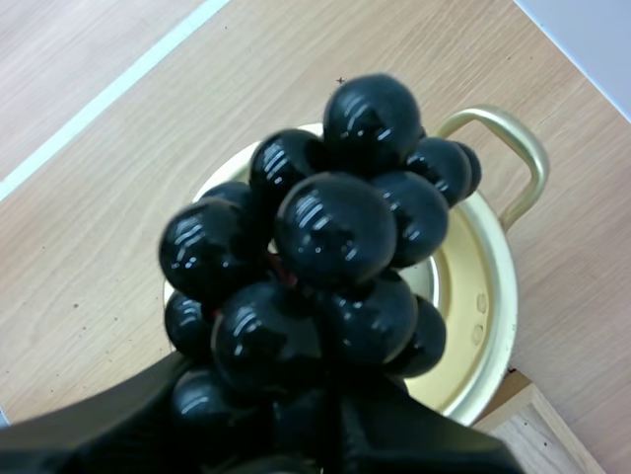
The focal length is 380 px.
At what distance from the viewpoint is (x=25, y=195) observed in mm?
282

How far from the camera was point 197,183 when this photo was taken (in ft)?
0.872

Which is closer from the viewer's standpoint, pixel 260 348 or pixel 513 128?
pixel 260 348

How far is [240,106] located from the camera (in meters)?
0.265

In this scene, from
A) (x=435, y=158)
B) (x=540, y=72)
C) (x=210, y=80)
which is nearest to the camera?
(x=435, y=158)

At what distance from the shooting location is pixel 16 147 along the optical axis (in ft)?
0.936

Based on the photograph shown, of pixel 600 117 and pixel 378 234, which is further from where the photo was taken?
pixel 600 117

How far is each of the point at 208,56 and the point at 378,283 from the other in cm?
25.2

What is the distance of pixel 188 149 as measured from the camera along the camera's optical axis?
0.268 m

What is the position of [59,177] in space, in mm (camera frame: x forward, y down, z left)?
(279, -47, 191)

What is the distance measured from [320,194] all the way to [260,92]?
21.5cm

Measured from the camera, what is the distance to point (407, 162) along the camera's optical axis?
0.306 feet

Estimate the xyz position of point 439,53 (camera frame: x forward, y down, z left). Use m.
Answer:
(0.250, -0.123, -0.080)

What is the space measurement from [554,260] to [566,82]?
11.3 cm

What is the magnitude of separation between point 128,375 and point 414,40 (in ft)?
0.982

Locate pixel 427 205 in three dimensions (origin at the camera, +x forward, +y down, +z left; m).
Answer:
(0.084, -0.008, -0.024)

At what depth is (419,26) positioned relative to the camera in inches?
9.94

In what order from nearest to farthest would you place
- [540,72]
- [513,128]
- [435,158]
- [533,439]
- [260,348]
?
[260,348]
[435,158]
[513,128]
[533,439]
[540,72]

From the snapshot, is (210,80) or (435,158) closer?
(435,158)

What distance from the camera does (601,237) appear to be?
9.10 inches

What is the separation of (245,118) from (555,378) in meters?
0.259

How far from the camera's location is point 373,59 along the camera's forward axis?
255mm

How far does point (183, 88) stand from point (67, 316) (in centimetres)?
18.4
